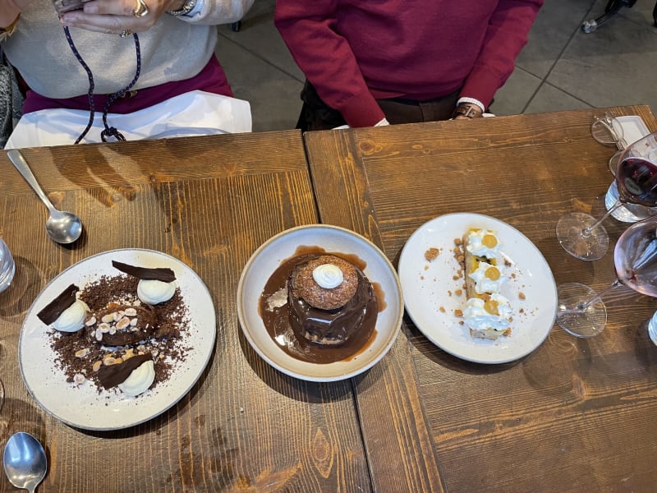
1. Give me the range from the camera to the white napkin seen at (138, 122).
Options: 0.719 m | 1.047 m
1.047 m
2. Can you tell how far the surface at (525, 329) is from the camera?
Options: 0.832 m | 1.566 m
0.832 m
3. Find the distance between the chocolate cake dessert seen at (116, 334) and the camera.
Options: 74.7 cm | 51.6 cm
74.7 cm
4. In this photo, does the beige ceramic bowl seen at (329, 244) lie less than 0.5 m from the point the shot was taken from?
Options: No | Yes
No
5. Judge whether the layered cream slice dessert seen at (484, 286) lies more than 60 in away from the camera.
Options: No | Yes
No
